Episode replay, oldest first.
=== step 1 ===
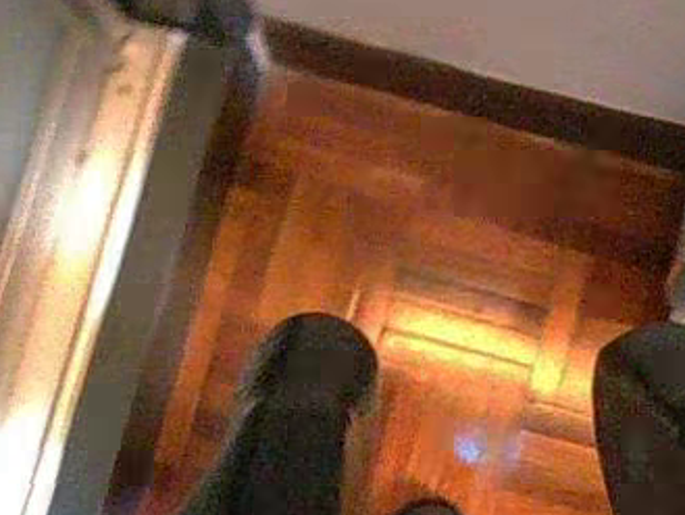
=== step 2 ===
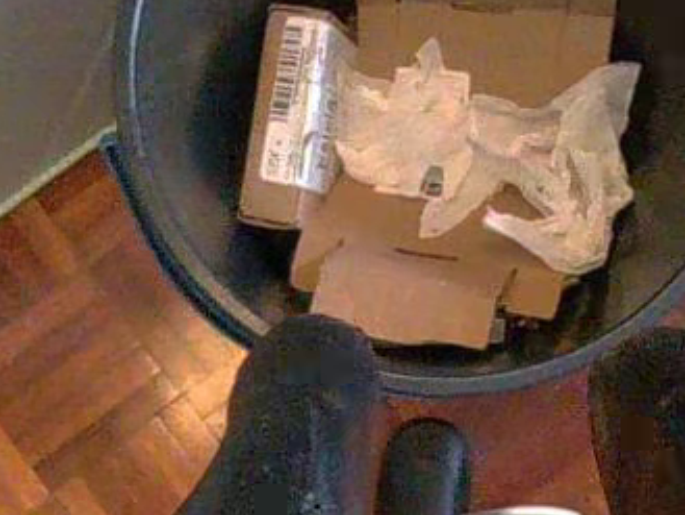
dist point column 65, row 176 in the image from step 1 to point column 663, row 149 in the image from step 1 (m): 0.430
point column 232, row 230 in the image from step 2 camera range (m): 0.437
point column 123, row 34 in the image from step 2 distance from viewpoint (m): 0.402
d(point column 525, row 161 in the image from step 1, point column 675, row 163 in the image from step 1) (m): 0.118
